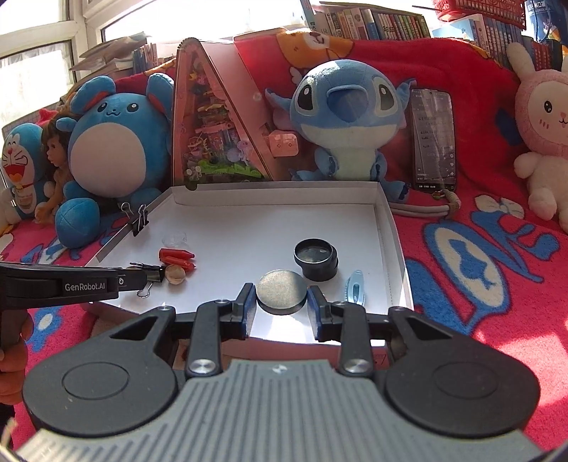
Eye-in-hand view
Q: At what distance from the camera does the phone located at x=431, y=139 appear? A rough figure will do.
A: 13 inches.
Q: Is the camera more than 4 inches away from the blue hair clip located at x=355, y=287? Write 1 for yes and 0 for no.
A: 1
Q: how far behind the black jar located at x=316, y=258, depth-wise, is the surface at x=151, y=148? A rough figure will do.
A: 5 inches.
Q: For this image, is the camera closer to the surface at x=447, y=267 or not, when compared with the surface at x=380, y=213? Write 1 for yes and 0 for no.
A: 1
